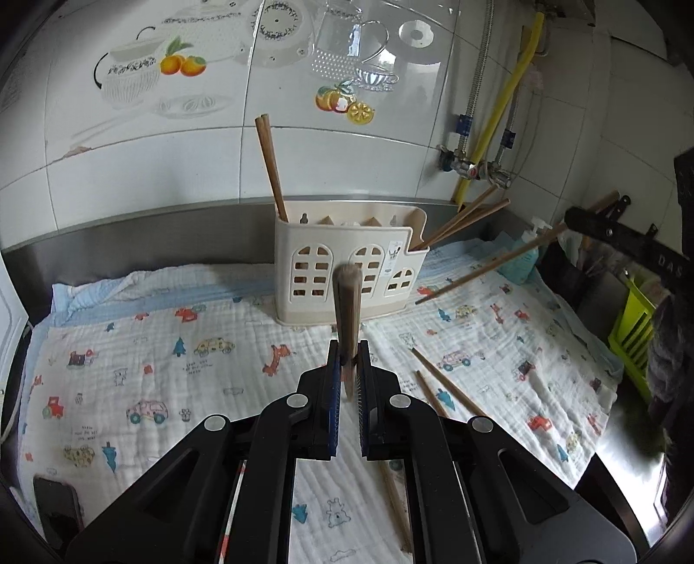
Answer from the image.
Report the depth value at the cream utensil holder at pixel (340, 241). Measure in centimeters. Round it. 28
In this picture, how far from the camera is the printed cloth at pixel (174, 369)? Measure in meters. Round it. 0.24
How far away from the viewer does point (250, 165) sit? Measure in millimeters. 339
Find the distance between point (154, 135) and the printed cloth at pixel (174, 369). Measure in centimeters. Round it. 30
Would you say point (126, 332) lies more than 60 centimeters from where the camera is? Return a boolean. false
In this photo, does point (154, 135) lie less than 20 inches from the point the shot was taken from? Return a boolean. true
